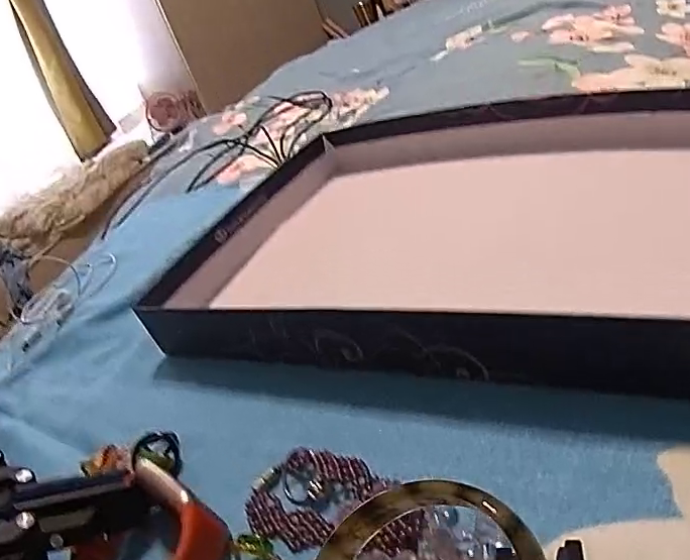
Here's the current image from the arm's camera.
What's the z-distance of point column 483, row 474 from the camera, in mm? Answer in JSON.
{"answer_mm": 171}
From this vantage point, how far off is the empty box at column 467, row 347, in mm? Answer in JSON.
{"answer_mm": 195}
What's the 3D distance point column 483, row 474 to point column 686, row 416, in mm? Answer in JSON.
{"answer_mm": 62}
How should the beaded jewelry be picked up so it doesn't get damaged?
Gently, without pulling the strands
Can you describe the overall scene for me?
A shallow, dark-sided open container with a pale inside rests on a blue cover with pink flowers. Beaded jewelry and other small items lie in front of it, and dark cables lie behind it. A bright window with a yellowish curtain is at the upper left.
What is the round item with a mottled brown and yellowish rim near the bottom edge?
A bangle or ring-shaped item
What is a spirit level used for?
It is used to check whether a surface is perfectly horizontal or vertical.
Please compute the straight-line distance between the empty box at column 467, row 347 and point column 683, row 205. Give it in mm. Answer in JSON.
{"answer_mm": 126}
